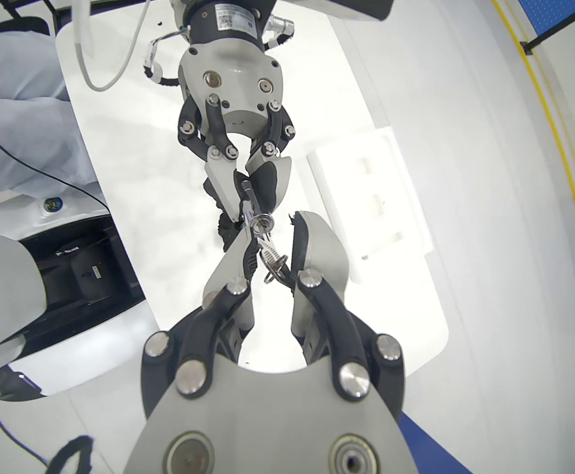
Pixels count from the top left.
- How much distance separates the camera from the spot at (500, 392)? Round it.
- About 1.40 m
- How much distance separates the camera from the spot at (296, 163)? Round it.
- About 0.47 m
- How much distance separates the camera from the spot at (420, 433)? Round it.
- About 0.45 m
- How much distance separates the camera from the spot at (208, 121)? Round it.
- About 0.14 m
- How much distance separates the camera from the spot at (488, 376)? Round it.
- About 1.37 m
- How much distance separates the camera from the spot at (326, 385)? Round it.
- About 0.06 m
